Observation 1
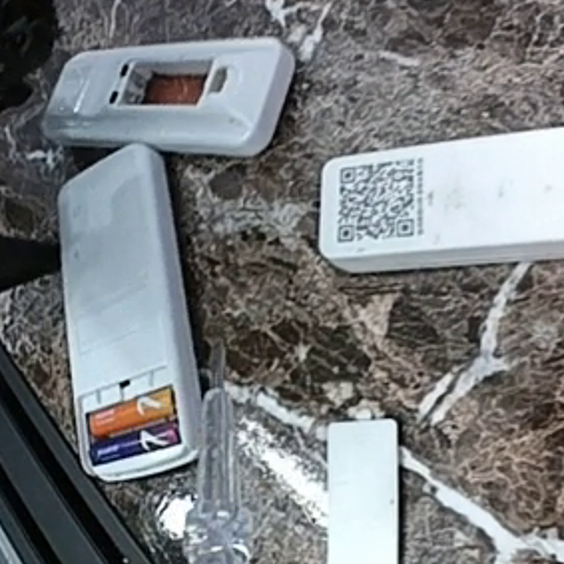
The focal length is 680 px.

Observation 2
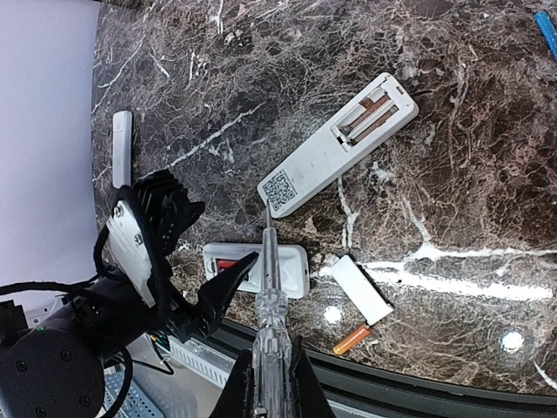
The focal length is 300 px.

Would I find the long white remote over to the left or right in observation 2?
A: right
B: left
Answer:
A: right
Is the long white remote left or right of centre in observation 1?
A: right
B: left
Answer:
B: left
